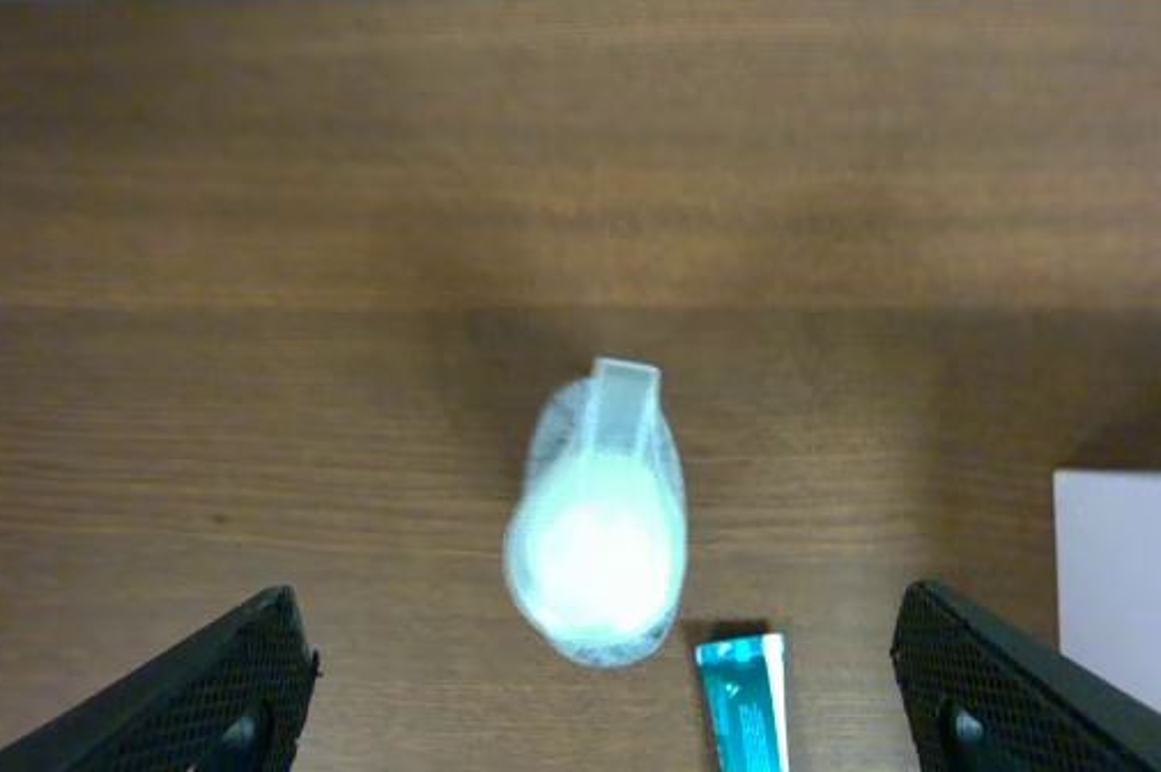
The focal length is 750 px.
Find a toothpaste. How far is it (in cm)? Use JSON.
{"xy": [739, 665], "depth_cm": 29.6}
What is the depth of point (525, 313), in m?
0.323
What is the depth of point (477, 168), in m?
0.331
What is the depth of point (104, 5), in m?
0.347
